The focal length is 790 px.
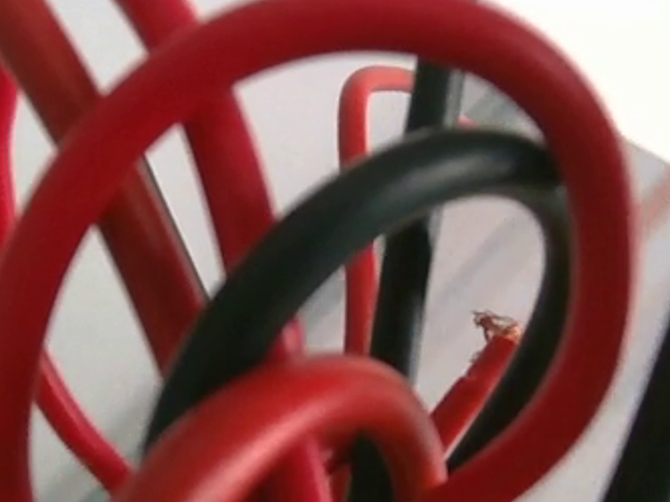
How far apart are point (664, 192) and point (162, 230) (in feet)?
3.30

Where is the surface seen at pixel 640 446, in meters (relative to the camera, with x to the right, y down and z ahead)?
(0.022, 0.014, 0.058)

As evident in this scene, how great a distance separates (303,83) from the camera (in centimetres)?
90.3

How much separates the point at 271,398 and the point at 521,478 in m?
0.02

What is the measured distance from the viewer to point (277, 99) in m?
0.89

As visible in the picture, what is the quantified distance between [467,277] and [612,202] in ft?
3.09

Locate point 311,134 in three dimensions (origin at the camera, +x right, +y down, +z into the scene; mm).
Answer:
(-29, -139, 961)

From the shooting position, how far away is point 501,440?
6.5cm

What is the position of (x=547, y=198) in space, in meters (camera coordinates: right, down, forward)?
(0.017, -0.004, 0.063)

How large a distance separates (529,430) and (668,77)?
3.463 ft

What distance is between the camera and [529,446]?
0.06m

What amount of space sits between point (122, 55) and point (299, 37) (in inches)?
27.94

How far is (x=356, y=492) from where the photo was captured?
0.07m

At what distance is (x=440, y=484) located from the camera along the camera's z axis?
6.7cm

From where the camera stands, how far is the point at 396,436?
0.06 metres

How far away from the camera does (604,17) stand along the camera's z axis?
1002 millimetres

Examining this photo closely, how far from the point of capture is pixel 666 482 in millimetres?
57
